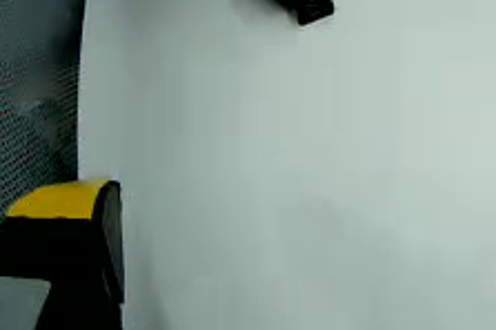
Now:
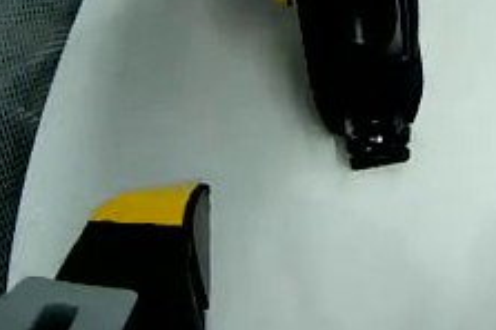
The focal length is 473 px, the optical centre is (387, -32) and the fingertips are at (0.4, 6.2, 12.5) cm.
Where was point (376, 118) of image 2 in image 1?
out of view
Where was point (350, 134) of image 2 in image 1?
[296, 4]
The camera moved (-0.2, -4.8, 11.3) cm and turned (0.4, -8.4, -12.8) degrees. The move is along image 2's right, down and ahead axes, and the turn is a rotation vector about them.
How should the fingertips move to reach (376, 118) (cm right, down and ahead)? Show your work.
In image 1: out of view, so can't triangulate
Depth by eye ≈ 17.1 cm
Right of the camera ≈ -0.4 cm
Down from the camera ≈ 5.6 cm
From the fingertips = (right, down, depth) − fingertips = (-0.4, 5.6, 17.1) − (0.4, 6.2, 12.5) = (-0.8, -0.6, 4.6) cm
Would the fingertips close on that exact spot? no
